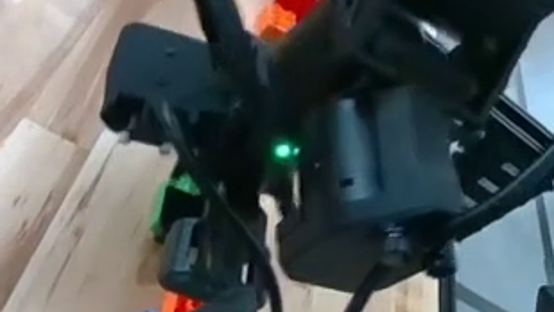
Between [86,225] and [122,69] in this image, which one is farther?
[86,225]

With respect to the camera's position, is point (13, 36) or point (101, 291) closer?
point (101, 291)

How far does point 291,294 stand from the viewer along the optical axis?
0.417 m

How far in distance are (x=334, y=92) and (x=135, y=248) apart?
0.639ft

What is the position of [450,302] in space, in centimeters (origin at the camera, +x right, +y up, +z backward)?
(15.9, -13.4, -50.9)

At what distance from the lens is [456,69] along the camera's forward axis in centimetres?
22.5

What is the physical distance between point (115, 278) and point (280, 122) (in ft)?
0.514

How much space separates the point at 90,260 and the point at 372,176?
0.212m

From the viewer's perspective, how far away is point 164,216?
0.314 metres

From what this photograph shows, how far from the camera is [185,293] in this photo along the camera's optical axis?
28.0 cm

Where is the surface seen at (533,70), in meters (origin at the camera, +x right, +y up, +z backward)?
(1.543, 0.516, -3.395)

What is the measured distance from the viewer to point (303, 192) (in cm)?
22.3

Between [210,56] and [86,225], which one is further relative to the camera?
[86,225]

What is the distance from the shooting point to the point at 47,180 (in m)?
0.368

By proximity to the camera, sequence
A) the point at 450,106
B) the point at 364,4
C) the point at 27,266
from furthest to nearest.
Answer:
the point at 27,266 → the point at 450,106 → the point at 364,4

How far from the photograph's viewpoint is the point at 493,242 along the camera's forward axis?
7.423 ft

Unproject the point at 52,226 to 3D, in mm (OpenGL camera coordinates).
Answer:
(-129, -42, -352)

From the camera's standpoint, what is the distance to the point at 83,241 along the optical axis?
357mm

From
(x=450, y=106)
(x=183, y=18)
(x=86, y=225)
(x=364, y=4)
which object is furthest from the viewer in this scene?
(x=183, y=18)

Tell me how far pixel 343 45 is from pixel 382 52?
0.015 metres

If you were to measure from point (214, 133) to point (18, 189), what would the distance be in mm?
141

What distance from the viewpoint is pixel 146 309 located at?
0.352 metres

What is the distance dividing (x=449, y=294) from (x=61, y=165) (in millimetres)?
341
